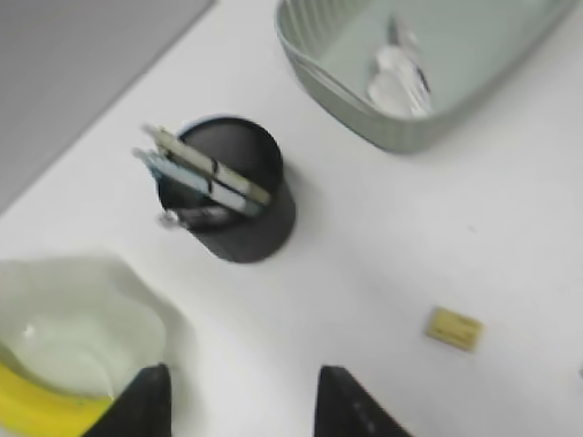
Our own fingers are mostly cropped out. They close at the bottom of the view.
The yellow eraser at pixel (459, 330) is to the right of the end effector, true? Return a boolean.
true
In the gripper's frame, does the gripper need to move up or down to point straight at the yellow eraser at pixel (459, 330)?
The gripper should go down.
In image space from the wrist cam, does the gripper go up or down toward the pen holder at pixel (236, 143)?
Looks like up.
